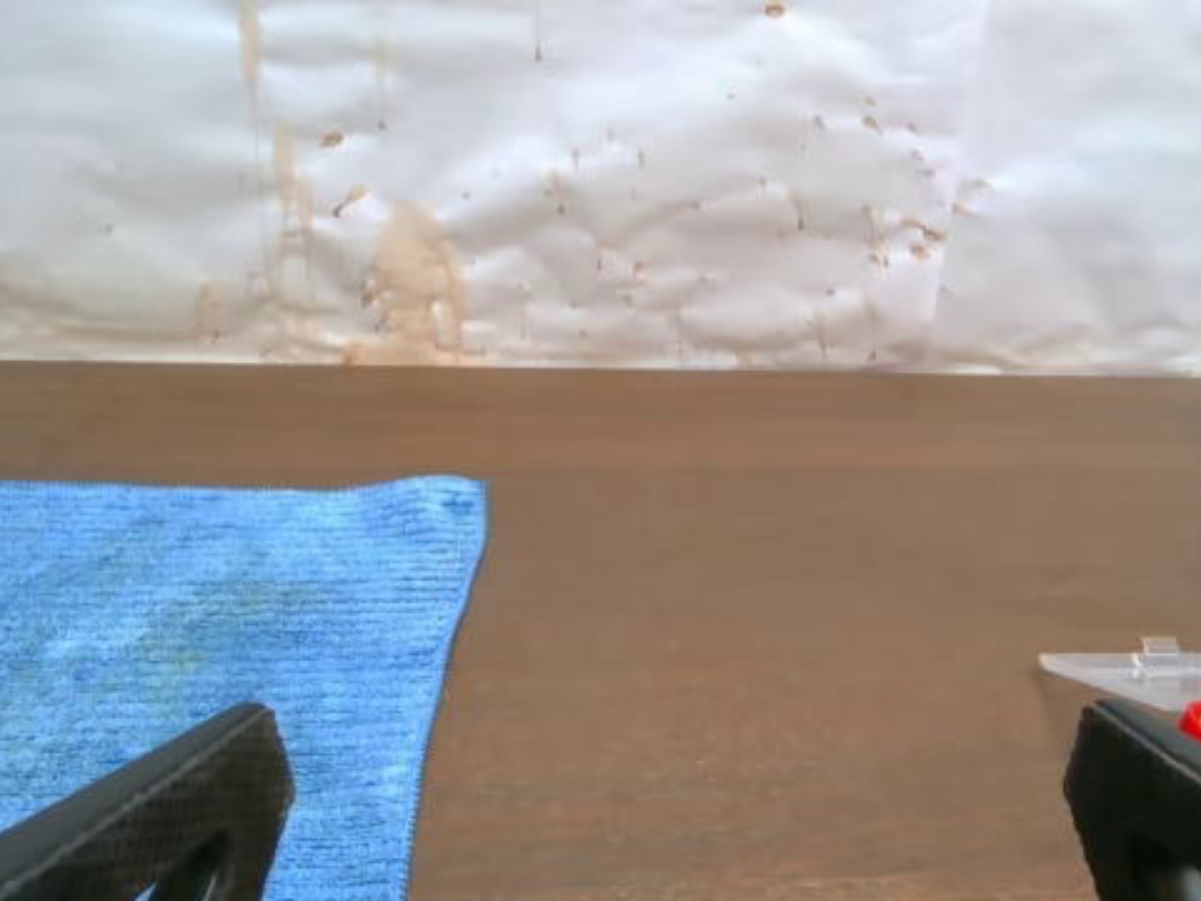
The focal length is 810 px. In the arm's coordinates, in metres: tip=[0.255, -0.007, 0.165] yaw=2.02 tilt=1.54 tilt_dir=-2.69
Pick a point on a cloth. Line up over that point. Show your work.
Cloth: at (101, 609)
Spot straight below the gripper: below the image
Offset right in the image: about -0.249 m
Offset up in the image: about 0.195 m
Image right, in the arm's axes = (cos(yaw), sin(yaw)) = (cos(2.02), sin(2.02)) = (-0.434, 0.901)
Image up, in the arm's axes = (-sin(yaw), cos(yaw)) = (-0.901, -0.434)
Move = offset right * image right + offset up * image up = -0.249 * (-0.434, 0.901) + 0.195 * (-0.901, -0.434) = (-0.068, -0.309) m
Target = tip + move = (0.255, -0.007) + (-0.068, -0.309) = (0.187, -0.316) m
Length of the move = sqrt((-0.068)^2 + (-0.309)^2) = 0.316 m
Lined up before the move (within 0.02 m)? 0.316 >= 0.02, so no
